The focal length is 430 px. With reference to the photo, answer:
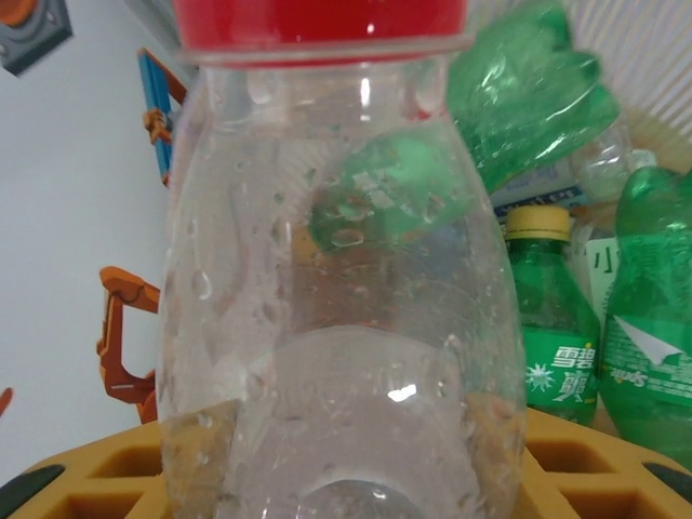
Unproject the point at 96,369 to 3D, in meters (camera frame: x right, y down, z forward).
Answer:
(-0.212, 0.095, 0.365)

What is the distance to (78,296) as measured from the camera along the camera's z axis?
13.65 inches

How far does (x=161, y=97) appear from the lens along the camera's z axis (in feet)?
1.507

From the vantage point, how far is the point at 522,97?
15.9 centimetres

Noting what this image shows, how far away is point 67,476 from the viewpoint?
6.2 cm

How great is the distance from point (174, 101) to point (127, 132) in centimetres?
9.9

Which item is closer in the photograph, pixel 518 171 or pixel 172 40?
pixel 518 171

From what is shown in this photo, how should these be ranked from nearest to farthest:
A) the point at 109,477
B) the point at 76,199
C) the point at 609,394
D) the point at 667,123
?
the point at 109,477 < the point at 609,394 < the point at 667,123 < the point at 76,199

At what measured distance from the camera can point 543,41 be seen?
155mm

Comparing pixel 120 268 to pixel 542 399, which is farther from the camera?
pixel 120 268

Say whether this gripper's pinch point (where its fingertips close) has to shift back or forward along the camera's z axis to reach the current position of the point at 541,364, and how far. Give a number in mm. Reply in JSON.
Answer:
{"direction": "forward", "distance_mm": 92}

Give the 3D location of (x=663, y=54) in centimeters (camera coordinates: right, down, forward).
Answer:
(14.7, -9.4, 19.3)

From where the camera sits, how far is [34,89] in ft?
1.014

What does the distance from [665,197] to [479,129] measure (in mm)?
85

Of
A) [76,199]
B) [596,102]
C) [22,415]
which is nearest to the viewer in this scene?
[596,102]

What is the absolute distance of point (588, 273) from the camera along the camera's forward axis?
0.669 feet

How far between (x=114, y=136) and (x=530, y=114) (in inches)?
14.41

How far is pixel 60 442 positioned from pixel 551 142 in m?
0.389

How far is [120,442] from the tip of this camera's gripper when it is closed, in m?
0.045

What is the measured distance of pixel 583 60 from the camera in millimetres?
155

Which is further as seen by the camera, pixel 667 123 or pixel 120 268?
pixel 120 268

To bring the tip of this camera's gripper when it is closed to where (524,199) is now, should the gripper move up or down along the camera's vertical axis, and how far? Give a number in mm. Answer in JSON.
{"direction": "up", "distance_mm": 64}

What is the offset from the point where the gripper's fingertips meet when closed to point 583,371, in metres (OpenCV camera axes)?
(0.103, 0.014, 0.090)

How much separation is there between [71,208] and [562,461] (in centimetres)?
38.0

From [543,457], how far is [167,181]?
469 millimetres

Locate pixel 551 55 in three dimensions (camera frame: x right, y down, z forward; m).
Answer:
(0.077, -0.075, 0.155)

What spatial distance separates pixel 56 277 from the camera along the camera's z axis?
32.6cm
